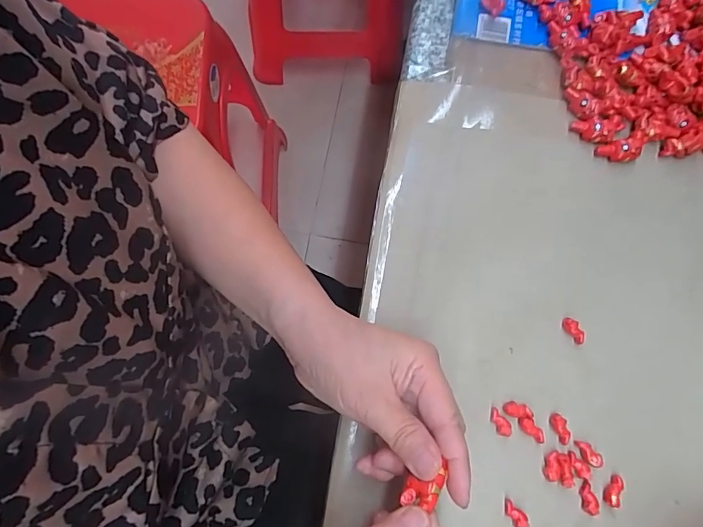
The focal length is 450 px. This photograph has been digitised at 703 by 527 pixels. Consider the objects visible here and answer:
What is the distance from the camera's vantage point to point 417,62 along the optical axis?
0.364m

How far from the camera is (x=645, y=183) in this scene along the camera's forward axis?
33.7 cm

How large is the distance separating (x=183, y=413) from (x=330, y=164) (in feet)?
3.613

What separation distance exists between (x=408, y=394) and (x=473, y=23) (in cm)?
29.7

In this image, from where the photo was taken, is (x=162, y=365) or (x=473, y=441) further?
(x=473, y=441)

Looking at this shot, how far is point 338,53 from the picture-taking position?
1128 mm

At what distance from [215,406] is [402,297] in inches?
6.29

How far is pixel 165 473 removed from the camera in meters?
0.249

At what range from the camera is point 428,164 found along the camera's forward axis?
0.332 m

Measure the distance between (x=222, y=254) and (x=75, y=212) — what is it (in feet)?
0.321

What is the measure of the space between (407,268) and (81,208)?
199 mm

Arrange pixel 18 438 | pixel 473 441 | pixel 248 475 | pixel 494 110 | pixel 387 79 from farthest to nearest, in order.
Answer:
pixel 387 79
pixel 248 475
pixel 494 110
pixel 473 441
pixel 18 438

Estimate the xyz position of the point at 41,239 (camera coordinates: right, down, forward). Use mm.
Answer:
(-134, -10, 194)

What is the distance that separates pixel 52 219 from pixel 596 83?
0.368 meters

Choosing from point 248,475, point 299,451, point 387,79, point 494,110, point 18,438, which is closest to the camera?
point 18,438

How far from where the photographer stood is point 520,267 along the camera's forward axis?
0.312 metres

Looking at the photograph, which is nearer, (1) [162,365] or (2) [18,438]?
(2) [18,438]

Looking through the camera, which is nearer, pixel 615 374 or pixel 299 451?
pixel 615 374

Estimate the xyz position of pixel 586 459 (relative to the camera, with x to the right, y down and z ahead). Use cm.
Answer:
(14.7, 12.3, 28.0)

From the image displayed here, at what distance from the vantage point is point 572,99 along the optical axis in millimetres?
345

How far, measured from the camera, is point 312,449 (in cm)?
47.6

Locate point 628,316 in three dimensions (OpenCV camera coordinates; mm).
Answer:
(193, 37, 312)

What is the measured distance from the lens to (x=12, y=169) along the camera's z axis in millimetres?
182
